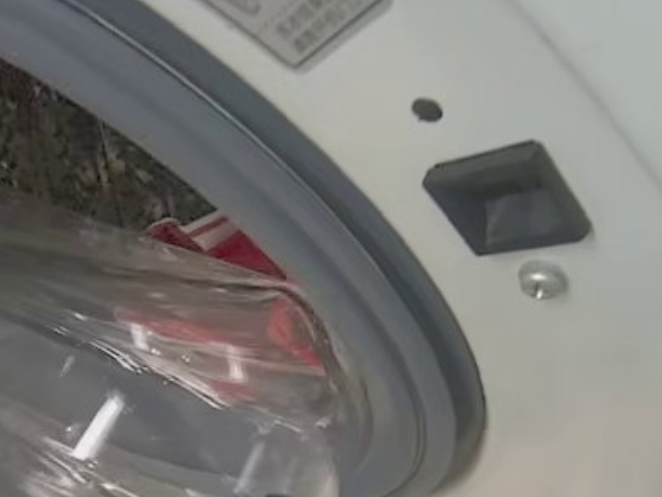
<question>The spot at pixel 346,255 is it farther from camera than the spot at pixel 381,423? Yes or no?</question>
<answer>no</answer>
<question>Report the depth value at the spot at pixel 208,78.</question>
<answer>approximately 13.2 centimeters</answer>
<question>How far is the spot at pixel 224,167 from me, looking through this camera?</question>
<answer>approximately 15.0 centimeters</answer>
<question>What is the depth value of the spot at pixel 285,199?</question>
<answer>approximately 15.2 centimeters</answer>
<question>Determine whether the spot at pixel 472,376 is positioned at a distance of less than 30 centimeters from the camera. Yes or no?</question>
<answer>yes</answer>
